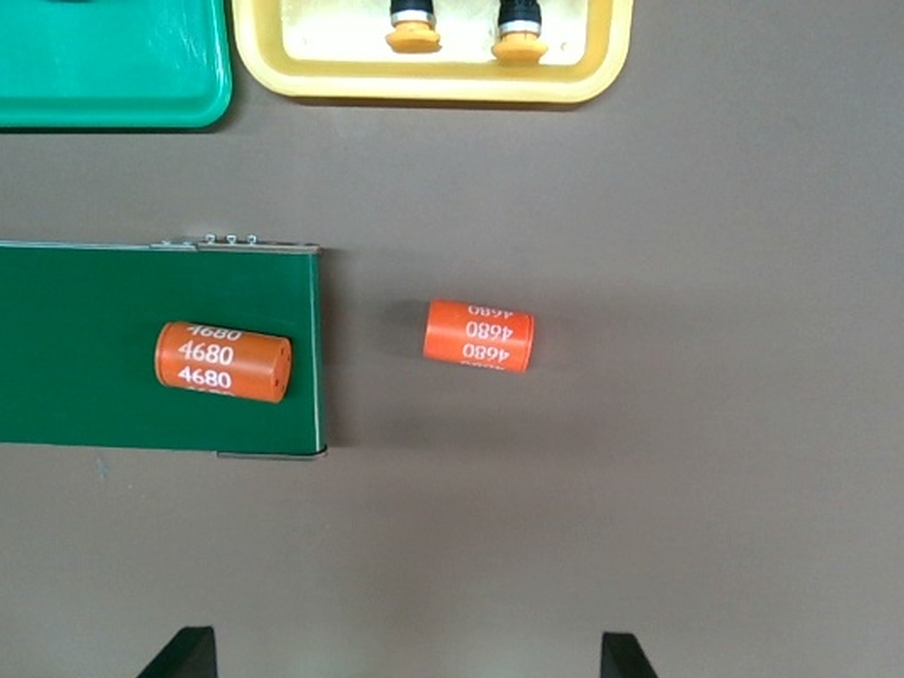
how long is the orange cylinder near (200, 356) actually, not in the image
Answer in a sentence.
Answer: I'd put the orange cylinder near (200, 356) at 3.6 inches.
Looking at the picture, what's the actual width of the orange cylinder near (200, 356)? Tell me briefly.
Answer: 1.8 inches wide.
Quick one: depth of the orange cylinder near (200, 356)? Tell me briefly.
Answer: Somewhere near 17.7 inches.
